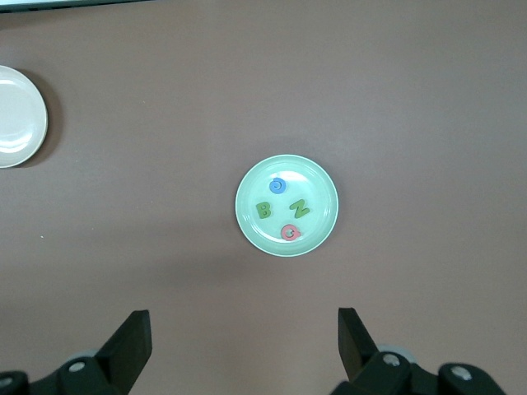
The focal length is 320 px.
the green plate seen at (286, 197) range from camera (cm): 63.3
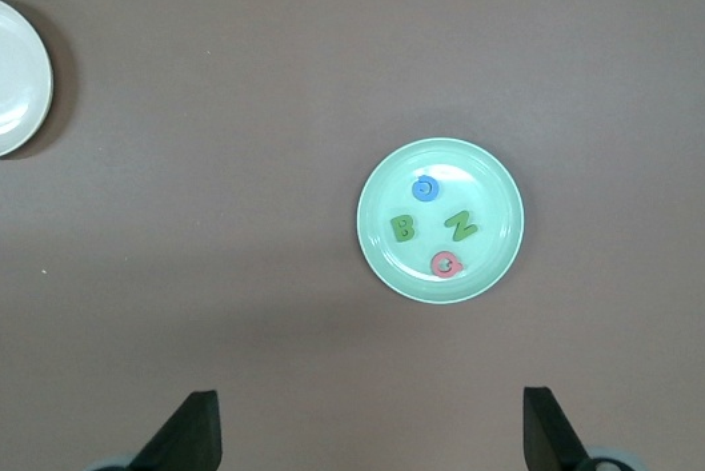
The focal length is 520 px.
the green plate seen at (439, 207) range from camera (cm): 63.3
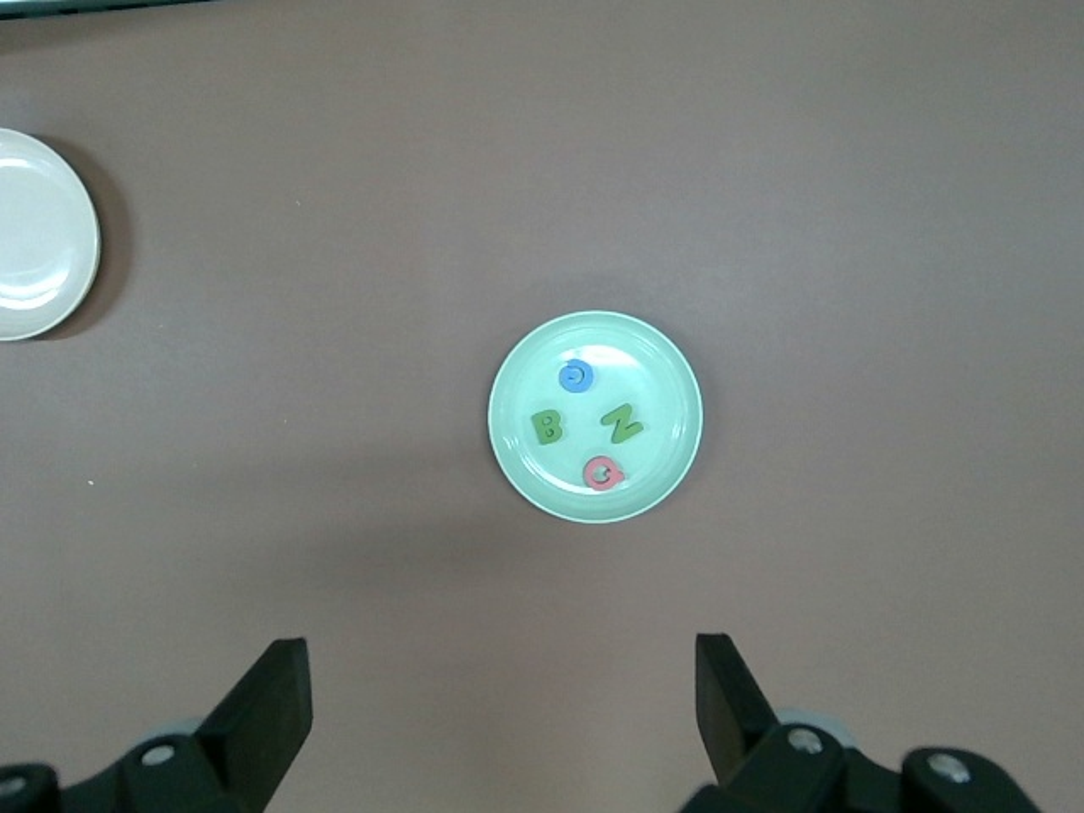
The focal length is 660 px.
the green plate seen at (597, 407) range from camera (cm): 62.8
